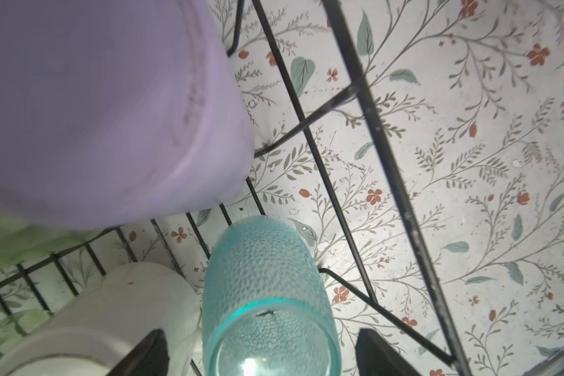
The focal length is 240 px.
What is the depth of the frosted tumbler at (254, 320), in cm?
9.6
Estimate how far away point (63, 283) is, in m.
0.21
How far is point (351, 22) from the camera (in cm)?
19.5
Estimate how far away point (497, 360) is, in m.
0.24
